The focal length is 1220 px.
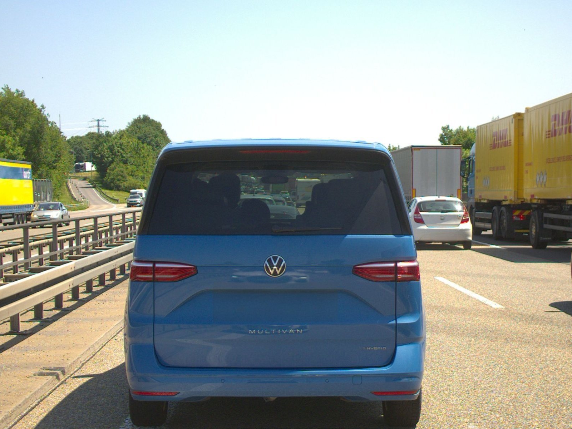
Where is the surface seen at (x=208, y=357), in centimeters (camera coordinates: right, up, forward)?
(-46, -83, 720)

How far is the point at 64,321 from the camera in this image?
14085 mm

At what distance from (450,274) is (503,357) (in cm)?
1200

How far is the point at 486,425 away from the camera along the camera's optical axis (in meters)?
8.17

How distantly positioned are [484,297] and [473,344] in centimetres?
600

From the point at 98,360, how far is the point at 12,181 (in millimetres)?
60520

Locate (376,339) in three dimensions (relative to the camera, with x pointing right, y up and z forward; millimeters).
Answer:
(534, -728, 7195)

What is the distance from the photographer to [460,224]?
33665mm

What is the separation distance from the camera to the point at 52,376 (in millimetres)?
9870

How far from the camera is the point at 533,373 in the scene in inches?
420

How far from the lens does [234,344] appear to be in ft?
23.6

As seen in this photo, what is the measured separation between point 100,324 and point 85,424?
5735mm

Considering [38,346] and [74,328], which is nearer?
[38,346]

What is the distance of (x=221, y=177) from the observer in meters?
7.27

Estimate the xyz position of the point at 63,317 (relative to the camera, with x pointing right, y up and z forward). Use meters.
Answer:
(-2.64, -1.22, 14.56)

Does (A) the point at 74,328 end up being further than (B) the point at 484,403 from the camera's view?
Yes

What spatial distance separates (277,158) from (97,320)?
7477mm

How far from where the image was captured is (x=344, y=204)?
7.31 meters

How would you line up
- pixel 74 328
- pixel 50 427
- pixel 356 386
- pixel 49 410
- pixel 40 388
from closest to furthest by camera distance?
pixel 356 386, pixel 50 427, pixel 49 410, pixel 40 388, pixel 74 328

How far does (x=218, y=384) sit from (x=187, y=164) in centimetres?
130

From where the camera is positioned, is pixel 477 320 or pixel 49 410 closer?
pixel 49 410

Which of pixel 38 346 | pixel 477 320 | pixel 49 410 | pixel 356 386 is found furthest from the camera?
pixel 477 320

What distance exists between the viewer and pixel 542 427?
8.14 metres
